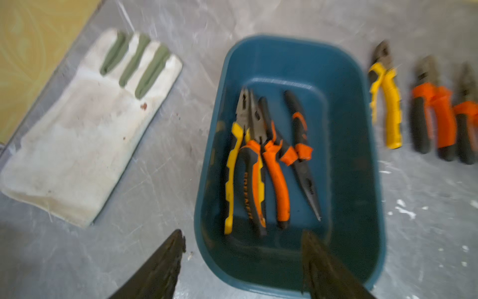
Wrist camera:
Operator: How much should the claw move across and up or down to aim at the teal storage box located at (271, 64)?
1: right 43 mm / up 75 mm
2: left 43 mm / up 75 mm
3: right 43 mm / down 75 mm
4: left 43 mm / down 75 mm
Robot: 1
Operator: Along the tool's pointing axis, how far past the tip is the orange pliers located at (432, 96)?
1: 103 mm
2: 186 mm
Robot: 2
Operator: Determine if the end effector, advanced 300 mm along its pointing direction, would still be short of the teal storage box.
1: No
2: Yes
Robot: 1
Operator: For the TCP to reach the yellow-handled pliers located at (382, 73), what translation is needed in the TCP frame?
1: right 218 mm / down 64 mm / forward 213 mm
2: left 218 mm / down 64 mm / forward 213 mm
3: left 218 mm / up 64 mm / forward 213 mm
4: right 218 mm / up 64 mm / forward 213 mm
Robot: 4
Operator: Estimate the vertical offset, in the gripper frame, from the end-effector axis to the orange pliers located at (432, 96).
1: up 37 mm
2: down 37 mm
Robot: 1
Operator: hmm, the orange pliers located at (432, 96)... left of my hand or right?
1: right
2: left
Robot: 1
